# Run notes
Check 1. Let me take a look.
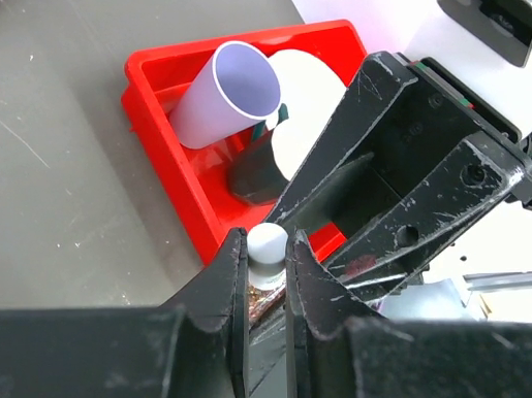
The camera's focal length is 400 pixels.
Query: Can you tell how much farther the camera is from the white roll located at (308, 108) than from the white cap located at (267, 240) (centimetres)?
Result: 49.1
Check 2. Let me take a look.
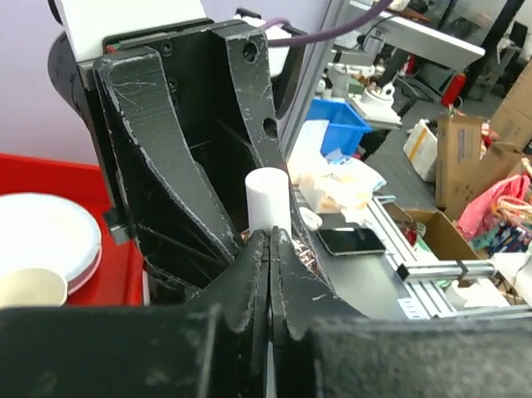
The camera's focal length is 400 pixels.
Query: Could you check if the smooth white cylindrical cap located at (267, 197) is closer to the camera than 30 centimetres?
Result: Yes
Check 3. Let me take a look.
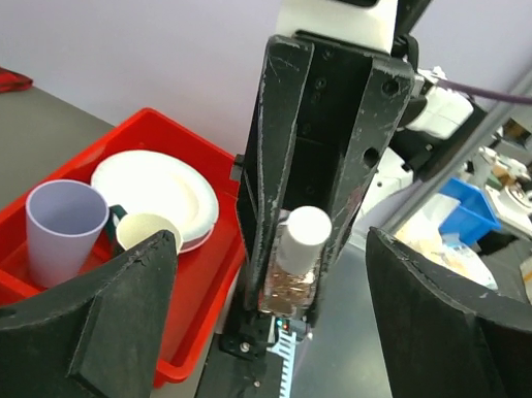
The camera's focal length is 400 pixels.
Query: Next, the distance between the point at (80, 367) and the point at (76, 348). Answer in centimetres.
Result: 0.4
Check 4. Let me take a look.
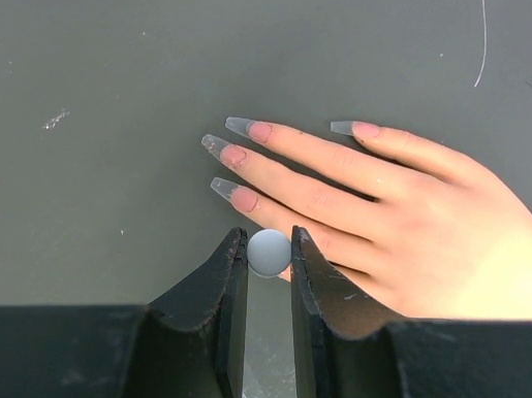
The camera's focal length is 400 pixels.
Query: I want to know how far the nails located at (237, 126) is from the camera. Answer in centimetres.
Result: 19.7
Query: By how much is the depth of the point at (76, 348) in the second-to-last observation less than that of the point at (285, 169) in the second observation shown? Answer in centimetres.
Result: 9.5
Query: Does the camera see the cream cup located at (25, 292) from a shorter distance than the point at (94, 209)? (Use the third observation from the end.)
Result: Yes
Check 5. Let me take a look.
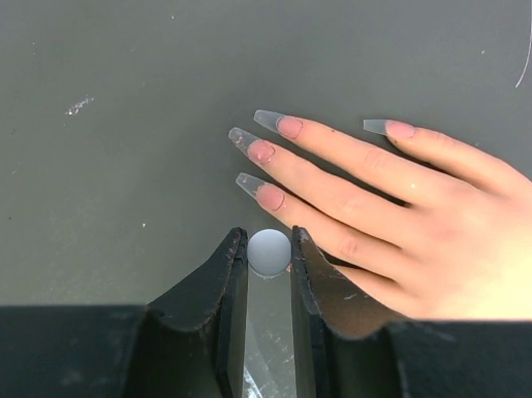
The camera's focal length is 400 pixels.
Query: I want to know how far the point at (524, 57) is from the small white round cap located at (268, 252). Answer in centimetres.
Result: 19.0
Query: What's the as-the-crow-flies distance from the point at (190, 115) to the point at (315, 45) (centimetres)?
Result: 7.0
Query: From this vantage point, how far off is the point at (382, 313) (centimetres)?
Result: 7.5
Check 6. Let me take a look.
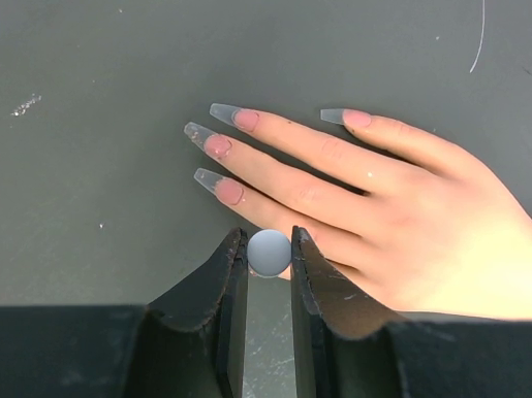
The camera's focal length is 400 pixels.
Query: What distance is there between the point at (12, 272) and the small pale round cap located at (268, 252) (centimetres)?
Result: 11.4
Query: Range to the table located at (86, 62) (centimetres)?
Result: 17.3
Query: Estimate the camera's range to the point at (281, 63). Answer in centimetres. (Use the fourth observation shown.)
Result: 20.6
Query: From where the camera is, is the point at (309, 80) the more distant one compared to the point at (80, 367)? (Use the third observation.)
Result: Yes
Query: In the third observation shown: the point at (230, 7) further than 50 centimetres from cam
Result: Yes
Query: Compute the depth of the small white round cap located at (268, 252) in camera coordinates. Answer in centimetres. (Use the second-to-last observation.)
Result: 13.2
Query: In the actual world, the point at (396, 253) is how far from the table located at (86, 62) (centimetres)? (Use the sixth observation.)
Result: 16.0
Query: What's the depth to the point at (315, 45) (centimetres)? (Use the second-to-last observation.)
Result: 19.5
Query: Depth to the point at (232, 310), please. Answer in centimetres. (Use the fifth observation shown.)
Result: 9.0
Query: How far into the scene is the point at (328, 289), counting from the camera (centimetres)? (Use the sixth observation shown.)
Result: 8.9
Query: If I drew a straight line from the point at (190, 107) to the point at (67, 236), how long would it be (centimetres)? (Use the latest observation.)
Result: 7.8
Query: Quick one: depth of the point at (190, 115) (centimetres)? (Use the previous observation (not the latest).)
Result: 18.4
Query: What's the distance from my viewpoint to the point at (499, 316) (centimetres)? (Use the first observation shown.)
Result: 81.5
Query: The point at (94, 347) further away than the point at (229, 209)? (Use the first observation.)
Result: No
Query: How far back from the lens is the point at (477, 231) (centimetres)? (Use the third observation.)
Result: 103.8
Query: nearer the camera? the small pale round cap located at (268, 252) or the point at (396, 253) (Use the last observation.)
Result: small pale round cap located at (268, 252)
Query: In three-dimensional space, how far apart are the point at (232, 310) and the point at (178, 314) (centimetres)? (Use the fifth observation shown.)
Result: 1.7
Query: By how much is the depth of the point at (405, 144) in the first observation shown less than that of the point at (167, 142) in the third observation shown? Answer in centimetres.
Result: 61.4
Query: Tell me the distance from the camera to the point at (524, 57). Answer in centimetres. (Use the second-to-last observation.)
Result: 21.7
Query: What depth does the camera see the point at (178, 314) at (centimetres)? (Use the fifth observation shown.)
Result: 7.6
